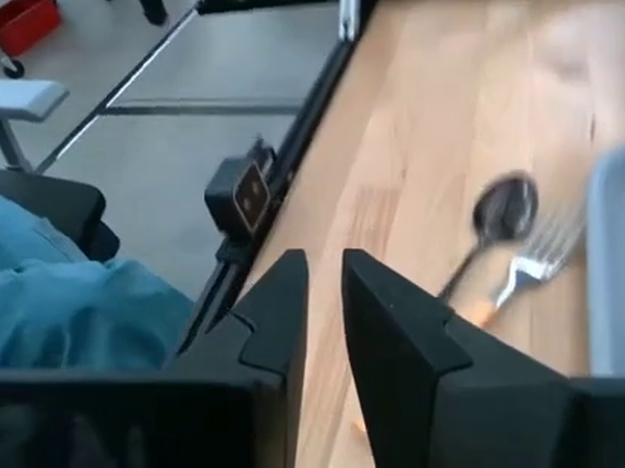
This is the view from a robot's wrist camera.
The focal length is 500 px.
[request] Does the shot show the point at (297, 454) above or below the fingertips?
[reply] The point at (297, 454) appears below the fingertips in the shot.
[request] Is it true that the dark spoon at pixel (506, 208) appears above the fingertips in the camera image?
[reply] Yes.
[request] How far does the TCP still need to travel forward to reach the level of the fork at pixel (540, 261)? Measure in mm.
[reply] Something like 183 mm.
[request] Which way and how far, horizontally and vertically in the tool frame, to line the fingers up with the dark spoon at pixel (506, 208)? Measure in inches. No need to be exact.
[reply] Move 6 in to the right and 3 in down.
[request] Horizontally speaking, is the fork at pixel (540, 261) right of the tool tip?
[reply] yes
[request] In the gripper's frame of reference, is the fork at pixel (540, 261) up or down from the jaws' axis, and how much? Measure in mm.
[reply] The up/down move of the end effector in its own frame that lines it up with the fork at pixel (540, 261) is 96 mm down.
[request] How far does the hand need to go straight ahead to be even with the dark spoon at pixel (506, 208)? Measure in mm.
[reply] Still 218 mm.
